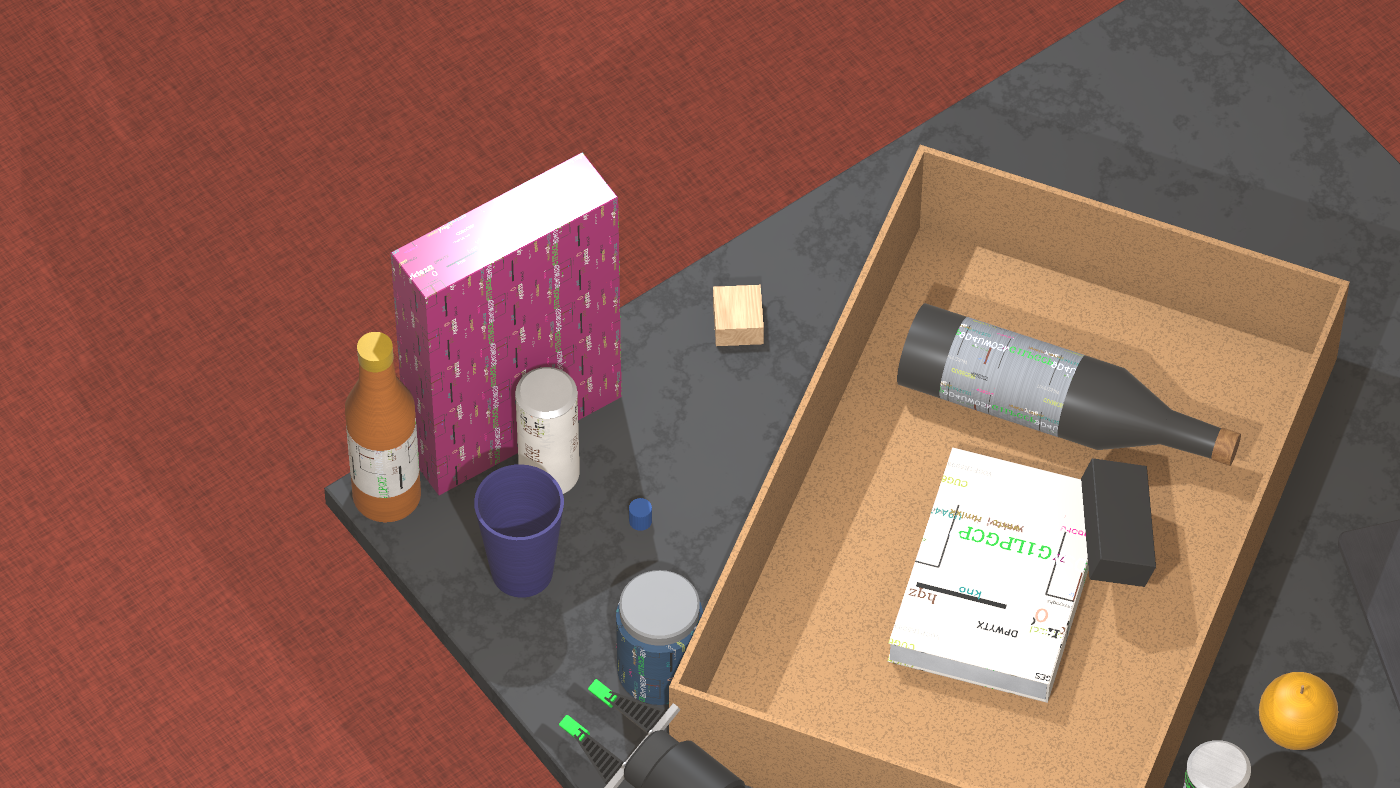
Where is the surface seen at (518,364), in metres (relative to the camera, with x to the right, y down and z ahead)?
(-0.156, -0.025, 5.003)

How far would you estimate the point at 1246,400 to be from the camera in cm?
514.5

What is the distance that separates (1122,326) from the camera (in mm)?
5188

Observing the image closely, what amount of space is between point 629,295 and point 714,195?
0.534 feet

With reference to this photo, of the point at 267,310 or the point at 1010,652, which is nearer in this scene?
the point at 1010,652

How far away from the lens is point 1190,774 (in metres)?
4.788

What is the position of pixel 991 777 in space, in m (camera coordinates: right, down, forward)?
(0.247, 0.325, 4.934)

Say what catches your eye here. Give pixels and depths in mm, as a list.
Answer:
- can (549, 424): 4990 mm
- cup (520, 527): 5039 mm

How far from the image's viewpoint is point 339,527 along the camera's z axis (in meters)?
6.169

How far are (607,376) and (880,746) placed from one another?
424mm

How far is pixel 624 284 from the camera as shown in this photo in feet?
20.804

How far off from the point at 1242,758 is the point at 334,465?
1.662 metres

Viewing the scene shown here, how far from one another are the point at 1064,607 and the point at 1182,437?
196 millimetres

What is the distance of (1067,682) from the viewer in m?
4.985

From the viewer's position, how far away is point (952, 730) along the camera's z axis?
4.959 metres

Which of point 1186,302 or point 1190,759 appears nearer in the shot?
point 1190,759

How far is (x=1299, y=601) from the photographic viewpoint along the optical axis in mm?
5034

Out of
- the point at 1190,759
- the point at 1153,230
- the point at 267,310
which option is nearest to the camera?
the point at 1190,759
